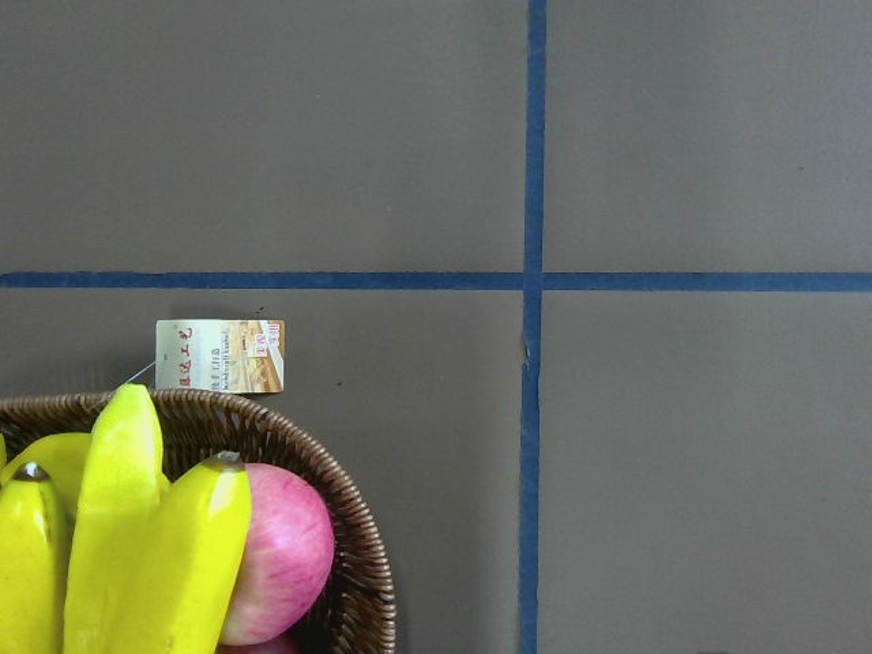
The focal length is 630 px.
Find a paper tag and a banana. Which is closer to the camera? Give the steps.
Paper tag: at (210, 354), depth ≈ 36.0 cm
Banana: at (180, 585), depth ≈ 24.5 cm
Depths: 24.5 < 36.0
Closer: banana
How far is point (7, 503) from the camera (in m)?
0.276
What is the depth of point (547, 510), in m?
0.347
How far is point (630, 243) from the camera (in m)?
0.346
